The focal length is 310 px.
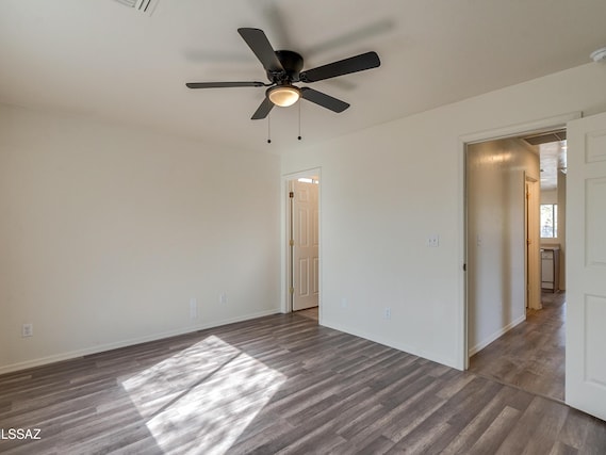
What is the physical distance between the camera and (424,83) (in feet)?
8.48

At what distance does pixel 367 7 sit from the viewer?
5.61 feet

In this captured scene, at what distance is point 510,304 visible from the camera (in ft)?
13.9

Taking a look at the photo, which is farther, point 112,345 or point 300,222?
point 300,222

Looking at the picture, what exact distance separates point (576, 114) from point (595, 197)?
641 mm

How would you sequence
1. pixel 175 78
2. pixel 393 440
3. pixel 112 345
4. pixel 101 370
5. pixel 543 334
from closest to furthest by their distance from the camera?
pixel 393 440, pixel 175 78, pixel 101 370, pixel 112 345, pixel 543 334

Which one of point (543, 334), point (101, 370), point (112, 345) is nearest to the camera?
point (101, 370)

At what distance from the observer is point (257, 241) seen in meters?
4.65

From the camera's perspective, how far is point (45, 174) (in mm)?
2958

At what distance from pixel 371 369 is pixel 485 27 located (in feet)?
9.06

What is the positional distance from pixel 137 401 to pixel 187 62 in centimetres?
254

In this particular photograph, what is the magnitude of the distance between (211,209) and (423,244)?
8.76 ft

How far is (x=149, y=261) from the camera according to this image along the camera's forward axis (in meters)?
3.60

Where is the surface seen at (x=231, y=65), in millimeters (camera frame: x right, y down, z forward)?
(-523, -1174, 2227)

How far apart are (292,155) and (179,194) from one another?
70.7 inches

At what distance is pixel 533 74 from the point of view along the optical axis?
2470 mm

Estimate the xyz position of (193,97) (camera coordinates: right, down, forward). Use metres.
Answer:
(-0.98, -1.16, 2.71)

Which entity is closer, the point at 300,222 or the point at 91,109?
the point at 91,109

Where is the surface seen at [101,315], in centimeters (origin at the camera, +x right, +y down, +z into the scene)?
(-219, 96, 327)

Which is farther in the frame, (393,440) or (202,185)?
(202,185)

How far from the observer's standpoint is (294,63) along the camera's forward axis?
82.4 inches

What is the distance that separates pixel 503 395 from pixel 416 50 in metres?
2.66

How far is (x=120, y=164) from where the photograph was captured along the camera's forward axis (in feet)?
11.2
